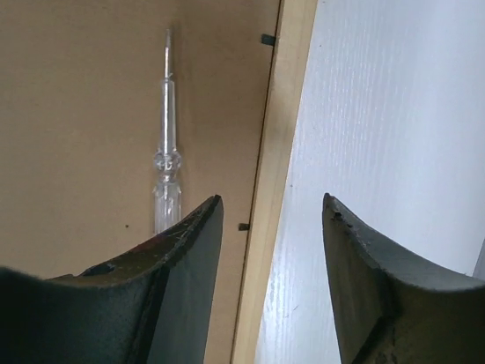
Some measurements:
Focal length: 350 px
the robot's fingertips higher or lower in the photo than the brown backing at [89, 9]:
lower
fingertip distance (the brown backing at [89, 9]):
0.111 m
